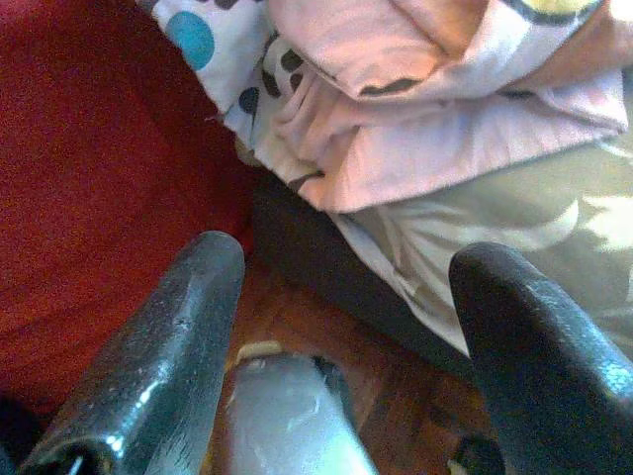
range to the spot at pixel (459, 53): 170 millimeters
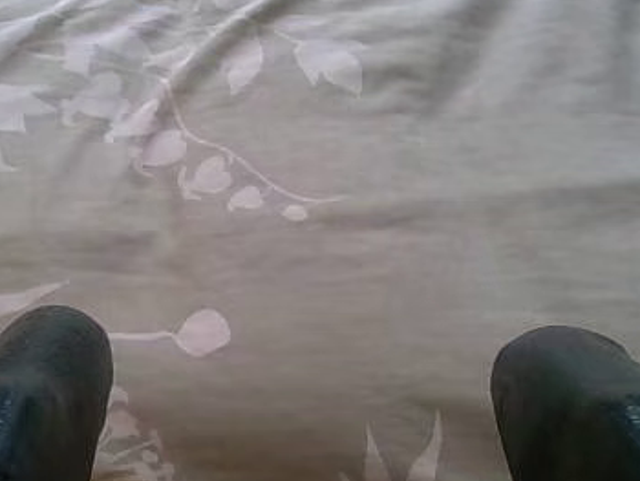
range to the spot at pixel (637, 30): 382 millimeters
